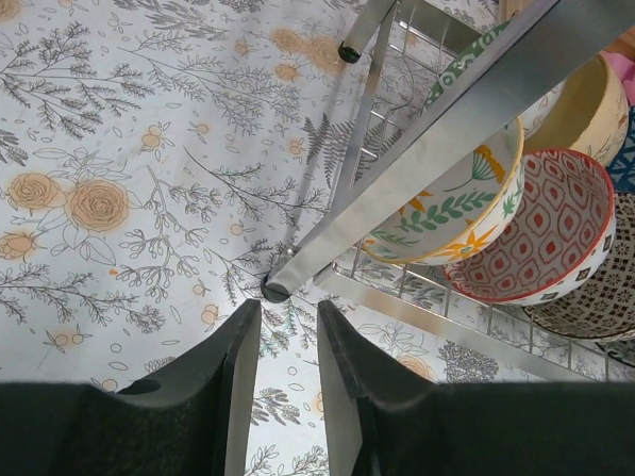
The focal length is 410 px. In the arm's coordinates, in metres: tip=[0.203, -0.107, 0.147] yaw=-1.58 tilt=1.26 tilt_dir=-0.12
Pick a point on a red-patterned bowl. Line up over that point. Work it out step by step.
Red-patterned bowl: at (557, 239)
Spot straight below the gripper: (217, 360)
Gap right in the image ≈ 0.184 m
Gap up in the image ≈ 0.068 m
Image right, in the arm's axes = (cos(yaw), sin(yaw)) = (cos(-1.58), sin(-1.58)) = (-0.009, -1.000)
Image up, in the arm's axes = (-sin(yaw), cos(yaw)) = (1.000, -0.009)
Move = gap right × image right + gap up × image up = 0.184 × (-0.009, -1.000) + 0.068 × (1.000, -0.009) = (0.066, -0.185) m
Target = tip + move = (0.203, -0.107) + (0.066, -0.185) = (0.269, -0.292) m
Distance to move = √(0.066² + (-0.185)²) = 0.196 m
Lined up before the move (within 0.02 m)? 0.196 ≥ 0.02, so no
